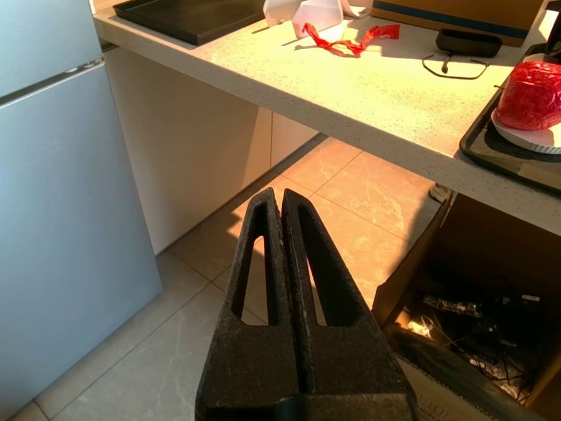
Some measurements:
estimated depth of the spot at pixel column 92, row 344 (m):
1.108
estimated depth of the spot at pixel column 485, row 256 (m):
1.256
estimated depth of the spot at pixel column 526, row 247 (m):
1.183
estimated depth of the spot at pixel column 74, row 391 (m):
1.058
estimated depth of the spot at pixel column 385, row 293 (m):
0.998
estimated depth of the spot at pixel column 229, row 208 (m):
1.572
